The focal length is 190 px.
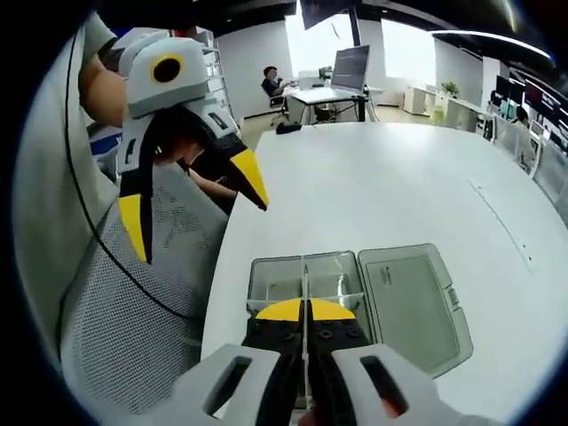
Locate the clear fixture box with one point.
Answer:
[342, 277]

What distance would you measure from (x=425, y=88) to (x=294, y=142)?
4.831 m

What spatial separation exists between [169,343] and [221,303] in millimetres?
99

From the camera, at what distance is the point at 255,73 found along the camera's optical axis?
10.560 ft

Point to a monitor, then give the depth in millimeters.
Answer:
(350,66), 643 millimeters

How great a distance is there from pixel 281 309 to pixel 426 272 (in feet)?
0.642

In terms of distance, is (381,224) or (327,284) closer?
(327,284)

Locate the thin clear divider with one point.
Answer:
(304, 285)

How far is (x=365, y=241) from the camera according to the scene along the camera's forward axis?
0.858 feet

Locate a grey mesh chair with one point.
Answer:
(148, 303)

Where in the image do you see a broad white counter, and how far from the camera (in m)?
[399,186], 0.343 m

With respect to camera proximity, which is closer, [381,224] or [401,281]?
[401,281]

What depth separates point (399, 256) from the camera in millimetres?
206

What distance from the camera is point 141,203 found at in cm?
10.0

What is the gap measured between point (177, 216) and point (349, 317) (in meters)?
0.280

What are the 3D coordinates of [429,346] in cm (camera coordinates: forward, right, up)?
(12.3, 13.6, -13.5)

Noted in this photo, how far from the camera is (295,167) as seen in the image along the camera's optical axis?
44.4 cm

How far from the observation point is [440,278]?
0.175 meters

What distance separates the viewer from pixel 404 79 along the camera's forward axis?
3.121 meters

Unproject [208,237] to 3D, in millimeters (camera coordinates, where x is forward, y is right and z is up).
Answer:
(299, -156, -36)

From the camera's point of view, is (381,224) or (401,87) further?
(401,87)

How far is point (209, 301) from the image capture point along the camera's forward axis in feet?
0.718
